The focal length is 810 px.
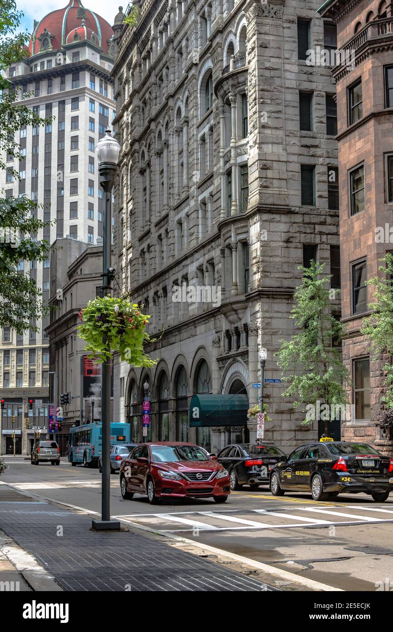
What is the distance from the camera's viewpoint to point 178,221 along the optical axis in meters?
59.5

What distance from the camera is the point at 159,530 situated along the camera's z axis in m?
14.9

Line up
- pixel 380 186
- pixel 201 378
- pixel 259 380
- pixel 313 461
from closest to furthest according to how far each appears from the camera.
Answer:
pixel 313 461, pixel 380 186, pixel 259 380, pixel 201 378

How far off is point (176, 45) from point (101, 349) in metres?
52.0

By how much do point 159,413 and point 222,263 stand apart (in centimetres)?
1895

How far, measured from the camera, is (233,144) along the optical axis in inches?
1796

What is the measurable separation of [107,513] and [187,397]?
39709 millimetres

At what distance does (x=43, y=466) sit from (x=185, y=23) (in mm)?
34415

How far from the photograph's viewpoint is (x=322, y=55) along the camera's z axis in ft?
146

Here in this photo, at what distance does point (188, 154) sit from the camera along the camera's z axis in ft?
189

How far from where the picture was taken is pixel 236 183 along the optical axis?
148 ft

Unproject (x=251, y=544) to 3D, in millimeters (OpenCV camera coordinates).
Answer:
(880, 3646, 12891)

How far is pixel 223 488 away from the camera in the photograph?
21.0 m

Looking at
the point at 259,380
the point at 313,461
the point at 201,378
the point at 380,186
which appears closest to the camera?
the point at 313,461

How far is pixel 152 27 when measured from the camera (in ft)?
228

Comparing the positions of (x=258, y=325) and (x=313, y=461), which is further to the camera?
(x=258, y=325)

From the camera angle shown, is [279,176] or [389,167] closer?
[389,167]

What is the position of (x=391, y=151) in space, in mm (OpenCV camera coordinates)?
(7924, -6669, 32844)

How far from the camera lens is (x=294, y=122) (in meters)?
43.8

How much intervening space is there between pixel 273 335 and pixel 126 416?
112ft

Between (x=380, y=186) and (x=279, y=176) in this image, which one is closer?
(x=380, y=186)

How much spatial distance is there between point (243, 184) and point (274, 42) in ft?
25.4

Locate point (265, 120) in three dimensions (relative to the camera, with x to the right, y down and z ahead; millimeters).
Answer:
(3643, -10329, 42812)
